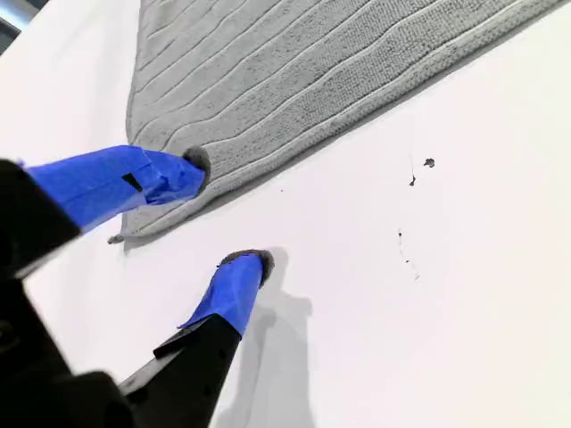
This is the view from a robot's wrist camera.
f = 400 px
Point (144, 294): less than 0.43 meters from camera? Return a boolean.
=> true
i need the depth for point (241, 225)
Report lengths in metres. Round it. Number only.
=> 0.16
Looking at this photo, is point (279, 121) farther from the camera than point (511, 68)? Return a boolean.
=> true
